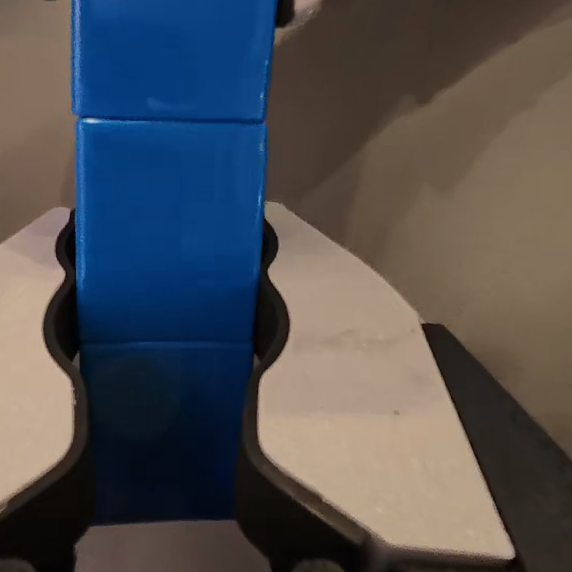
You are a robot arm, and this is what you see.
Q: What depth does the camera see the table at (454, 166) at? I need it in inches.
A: approximately 10.0 in
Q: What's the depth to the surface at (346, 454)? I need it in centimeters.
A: approximately 7.6 cm
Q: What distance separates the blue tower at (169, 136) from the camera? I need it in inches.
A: approximately 3.6 in
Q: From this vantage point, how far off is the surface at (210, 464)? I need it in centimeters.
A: approximately 10.9 cm
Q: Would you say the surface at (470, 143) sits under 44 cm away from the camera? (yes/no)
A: yes
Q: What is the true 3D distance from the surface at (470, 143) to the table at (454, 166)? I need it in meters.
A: approximately 0.013 m
